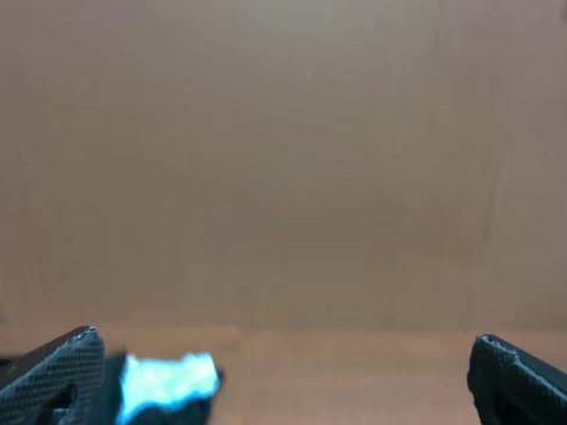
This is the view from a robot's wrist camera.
What's the distance to the spot at (319, 171) from the camera position in centimeters? Roughly is fine. Use a full sentence.
=> The spot at (319, 171) lies at roughly 59 centimeters from the camera.
How far does the spot at (566, 286) lie from the point of view of this shot in centimeters? Roughly is fine. Use a full sentence.
=> The camera sees the spot at (566, 286) at a depth of 66 centimeters.
Are the camera and the spot at (2, 351) separated by more than 40 centimeters? True or false?
=> true
Compute the depth of the spot at (236, 65) in camera coordinates. (Unit: centimeters) Roughly is fine. Use a full sentence.
=> Measured from the camera, the spot at (236, 65) is 55 centimeters away.
How far off is the spot at (432, 259) from whoever took this picture in centimeters? Roughly is fine. Use a full sentence.
=> The camera's distance to the spot at (432, 259) comes out to 64 centimeters.
i need the depth for the spot at (411, 396)
(Unit: centimeters) Roughly is fine. Use a full sentence.
=> The spot at (411, 396) appears at a camera distance of 49 centimeters.
